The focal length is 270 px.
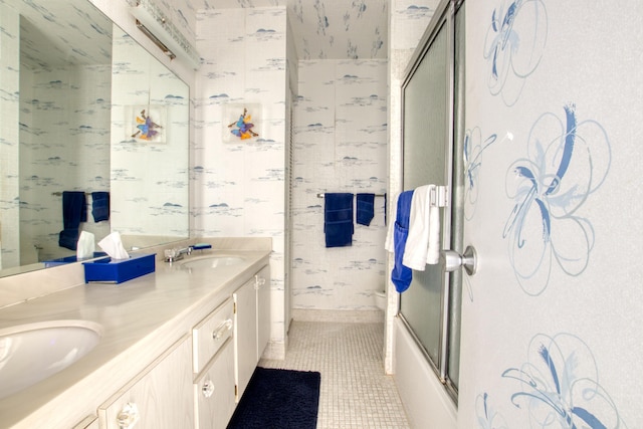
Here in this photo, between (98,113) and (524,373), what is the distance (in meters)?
1.58

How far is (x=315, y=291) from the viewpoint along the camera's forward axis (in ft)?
9.13

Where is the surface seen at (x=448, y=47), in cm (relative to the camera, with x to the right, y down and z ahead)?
(49, -65, 105)

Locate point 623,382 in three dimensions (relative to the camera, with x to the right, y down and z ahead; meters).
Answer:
(0.31, 0.17, 0.28)

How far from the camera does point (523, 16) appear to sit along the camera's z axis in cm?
44

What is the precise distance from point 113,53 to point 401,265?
165 centimetres

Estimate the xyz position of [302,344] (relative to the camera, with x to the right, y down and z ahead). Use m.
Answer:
(-0.15, 1.08, 2.25)

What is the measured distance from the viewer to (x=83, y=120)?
3.44 feet

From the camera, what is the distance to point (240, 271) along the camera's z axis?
1312 millimetres

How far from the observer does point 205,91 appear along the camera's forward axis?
2.05 m

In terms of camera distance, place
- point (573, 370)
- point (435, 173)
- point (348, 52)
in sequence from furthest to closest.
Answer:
point (348, 52) > point (435, 173) > point (573, 370)

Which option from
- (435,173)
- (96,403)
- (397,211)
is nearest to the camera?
(96,403)

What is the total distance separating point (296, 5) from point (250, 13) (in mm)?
352

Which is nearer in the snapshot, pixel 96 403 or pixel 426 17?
pixel 96 403

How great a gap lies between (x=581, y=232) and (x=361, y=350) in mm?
2125

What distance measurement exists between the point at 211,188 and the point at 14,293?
1.33 m

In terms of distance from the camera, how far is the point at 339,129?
2.77 metres

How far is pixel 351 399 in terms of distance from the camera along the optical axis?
1.60 meters

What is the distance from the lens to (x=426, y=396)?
114 centimetres

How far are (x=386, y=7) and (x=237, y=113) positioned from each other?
1.38 metres

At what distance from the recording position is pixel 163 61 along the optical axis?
1645mm

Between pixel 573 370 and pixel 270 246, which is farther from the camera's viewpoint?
pixel 270 246

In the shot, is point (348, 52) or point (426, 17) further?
point (348, 52)
